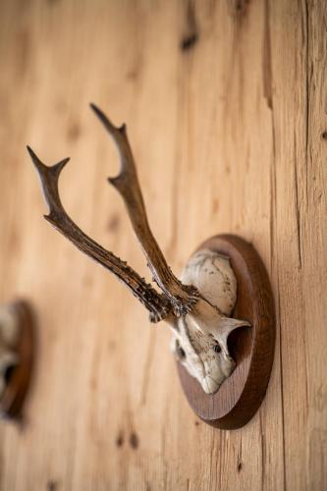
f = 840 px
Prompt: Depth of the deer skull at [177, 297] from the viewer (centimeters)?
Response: The depth is 74.2 centimeters.

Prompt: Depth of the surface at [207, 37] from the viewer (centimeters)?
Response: The depth is 93.1 centimeters.

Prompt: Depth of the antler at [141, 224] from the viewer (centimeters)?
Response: The depth is 78.3 centimeters.

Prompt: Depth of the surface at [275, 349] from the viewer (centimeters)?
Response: The depth is 75.6 centimeters.

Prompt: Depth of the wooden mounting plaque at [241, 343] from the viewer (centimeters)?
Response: The depth is 75.3 centimeters.

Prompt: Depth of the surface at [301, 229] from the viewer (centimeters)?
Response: The depth is 76.0 centimeters.

